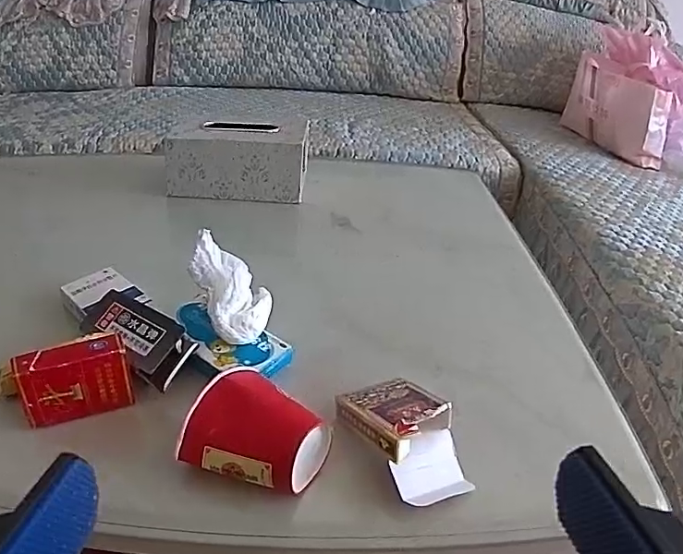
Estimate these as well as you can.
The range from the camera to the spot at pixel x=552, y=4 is 1671 millimetres.
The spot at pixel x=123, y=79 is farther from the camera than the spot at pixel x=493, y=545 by 1194 millimetres.
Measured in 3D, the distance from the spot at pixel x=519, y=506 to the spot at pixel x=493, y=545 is 37 millimetres.
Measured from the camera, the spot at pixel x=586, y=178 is 1175 millimetres away.
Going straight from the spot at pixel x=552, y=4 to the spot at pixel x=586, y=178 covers 876 millimetres.
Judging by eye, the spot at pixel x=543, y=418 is 448 millimetres from the camera.
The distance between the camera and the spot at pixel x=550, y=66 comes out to 1646 millimetres.
